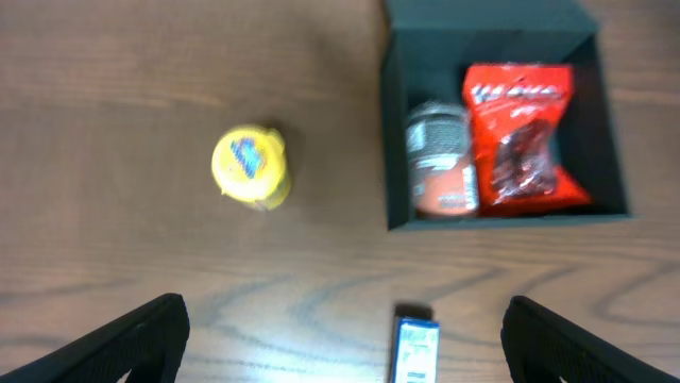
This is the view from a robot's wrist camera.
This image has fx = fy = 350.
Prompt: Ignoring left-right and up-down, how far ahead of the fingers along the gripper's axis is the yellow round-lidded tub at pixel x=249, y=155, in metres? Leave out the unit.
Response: 0.180

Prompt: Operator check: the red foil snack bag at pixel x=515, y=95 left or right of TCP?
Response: right

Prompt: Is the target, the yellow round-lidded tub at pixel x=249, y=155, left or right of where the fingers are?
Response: left

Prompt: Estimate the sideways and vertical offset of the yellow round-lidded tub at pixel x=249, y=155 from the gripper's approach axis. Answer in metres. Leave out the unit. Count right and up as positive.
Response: [-0.071, -0.020]

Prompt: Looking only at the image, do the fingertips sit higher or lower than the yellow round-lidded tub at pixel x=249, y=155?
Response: lower

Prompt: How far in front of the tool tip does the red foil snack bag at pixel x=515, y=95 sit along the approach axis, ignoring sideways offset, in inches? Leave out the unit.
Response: 11.3

